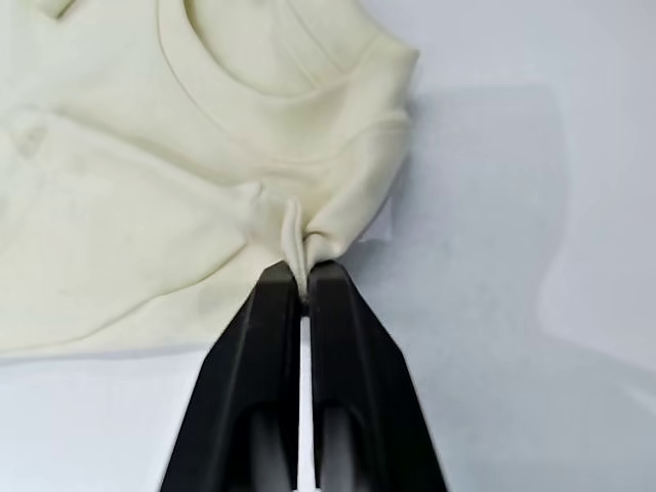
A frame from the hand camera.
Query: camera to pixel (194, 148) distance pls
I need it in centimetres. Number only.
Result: 13.2
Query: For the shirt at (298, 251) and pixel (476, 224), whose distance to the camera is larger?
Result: pixel (476, 224)
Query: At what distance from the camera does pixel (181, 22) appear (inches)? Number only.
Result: 5.5
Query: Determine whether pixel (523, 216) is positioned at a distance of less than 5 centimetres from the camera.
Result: no
